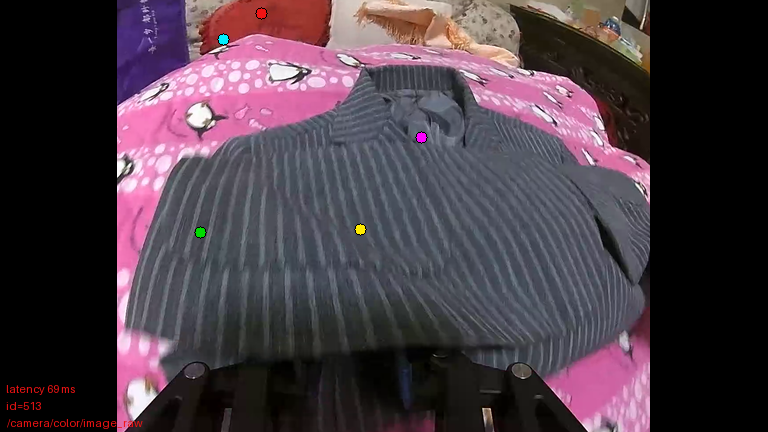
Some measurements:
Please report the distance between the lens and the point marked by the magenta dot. Roughly 21.9 centimeters
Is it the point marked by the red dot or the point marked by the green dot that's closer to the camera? The point marked by the green dot
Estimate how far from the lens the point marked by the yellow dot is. Roughly 14.0 centimeters
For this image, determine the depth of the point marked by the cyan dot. Roughly 55.9 centimeters
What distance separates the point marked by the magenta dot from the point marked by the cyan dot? Roughly 73.6 centimeters
